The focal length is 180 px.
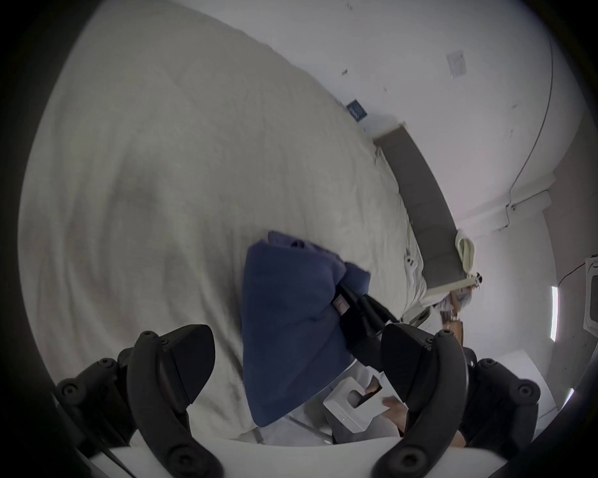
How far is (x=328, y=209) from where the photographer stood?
0.331 meters

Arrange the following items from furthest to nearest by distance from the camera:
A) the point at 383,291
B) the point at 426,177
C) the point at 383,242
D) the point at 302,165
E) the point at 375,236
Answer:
the point at 426,177 > the point at 383,242 > the point at 375,236 > the point at 383,291 > the point at 302,165

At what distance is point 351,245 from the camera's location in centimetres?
36.2

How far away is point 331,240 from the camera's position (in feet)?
1.008

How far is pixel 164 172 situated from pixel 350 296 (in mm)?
242

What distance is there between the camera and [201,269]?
0.448 ft

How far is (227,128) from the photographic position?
200mm

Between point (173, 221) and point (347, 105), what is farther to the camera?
point (347, 105)

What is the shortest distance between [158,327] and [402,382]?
15.5cm

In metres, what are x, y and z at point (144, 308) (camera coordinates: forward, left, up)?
(0.093, 0.108, -0.048)

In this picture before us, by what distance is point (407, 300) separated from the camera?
0.660m

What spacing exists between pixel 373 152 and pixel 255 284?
1.110m

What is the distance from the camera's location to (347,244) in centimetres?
34.9

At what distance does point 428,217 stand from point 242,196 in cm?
106.4

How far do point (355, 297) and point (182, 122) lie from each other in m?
0.295

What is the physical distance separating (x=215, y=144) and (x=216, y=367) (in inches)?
8.94

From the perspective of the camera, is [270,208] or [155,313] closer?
[155,313]

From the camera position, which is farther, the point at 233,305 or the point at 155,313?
the point at 233,305

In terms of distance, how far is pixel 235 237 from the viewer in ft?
0.561

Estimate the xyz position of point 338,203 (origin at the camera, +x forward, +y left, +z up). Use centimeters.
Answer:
(37.0, -8.2, 7.5)

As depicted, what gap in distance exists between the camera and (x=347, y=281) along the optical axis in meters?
0.248

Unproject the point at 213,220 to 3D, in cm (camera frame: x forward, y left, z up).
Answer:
(15.8, 7.9, 1.8)

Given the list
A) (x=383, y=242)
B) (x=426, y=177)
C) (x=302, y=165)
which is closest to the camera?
(x=302, y=165)
